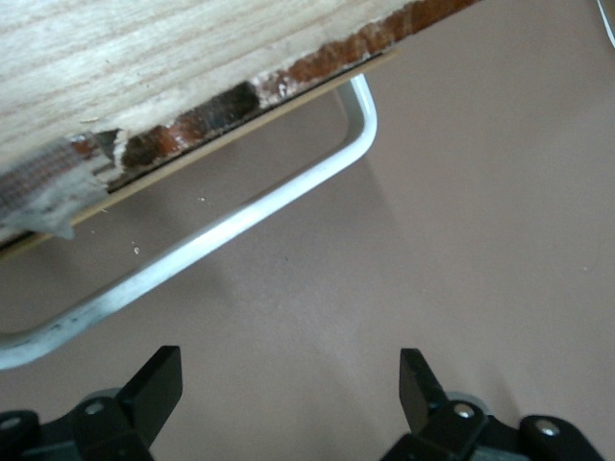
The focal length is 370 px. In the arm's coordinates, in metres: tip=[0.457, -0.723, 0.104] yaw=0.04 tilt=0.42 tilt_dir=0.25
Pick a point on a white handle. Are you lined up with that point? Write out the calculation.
White handle: pixel (221, 230)
Spot straight below the gripper: (234, 322)
Gap right in the image ~ -0.030 m
Gap up in the image ~ 0.064 m
Image right, in the arm's axes = (cos(yaw), sin(yaw)) = (cos(0.04), sin(0.04)) = (0.999, 0.040)
Image up, in the arm's axes = (-sin(yaw), cos(yaw)) = (-0.040, 0.999)
Move = gap right * image right + gap up * image up = -0.030 * (0.999, 0.040) + 0.064 * (-0.040, 0.999) = (-0.033, 0.063) m
Goal = tip + move = (0.457, -0.723) + (-0.033, 0.063) = (0.424, -0.660) m
Length of the move = sqrt((-0.033)**2 + 0.063**2) = 0.071 m
Lined up (within 0.02 m)? 0.071 >= 0.02, so no
